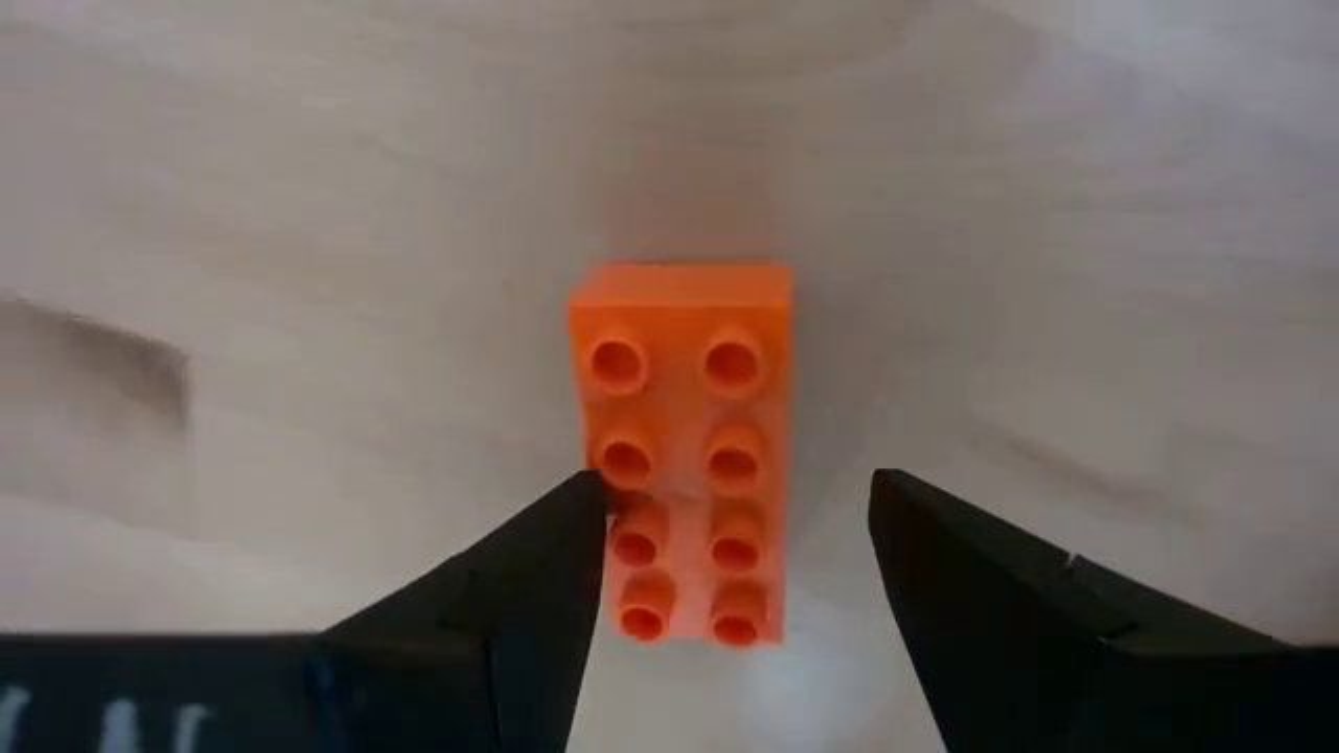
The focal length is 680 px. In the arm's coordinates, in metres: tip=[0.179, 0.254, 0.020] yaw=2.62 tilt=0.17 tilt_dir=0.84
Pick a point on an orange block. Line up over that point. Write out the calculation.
Orange block: at (676, 325)
Where the gripper would land: (736, 496)
Offset right in the image ≈ -0.010 m
Offset up in the image ≈ 0.032 m
Image right, in the arm's axes = (cos(yaw), sin(yaw)) = (cos(2.62), sin(2.62)) = (-0.867, 0.498)
Image up, in the arm's axes = (-sin(yaw), cos(yaw)) = (-0.498, -0.867)
Move = offset right · image right + offset up · image up = -0.010 · (-0.867, 0.498) + 0.032 · (-0.498, -0.867) = (-0.007, -0.033) m
New position = tip + move = (0.179, 0.254) + (-0.007, -0.033) = (0.172, 0.221) m
Length of the move = √((-0.007)² + (-0.033)²) = 0.034 m
Lined up before the move (within 0.02 m)? 0.034 ≥ 0.02, so no
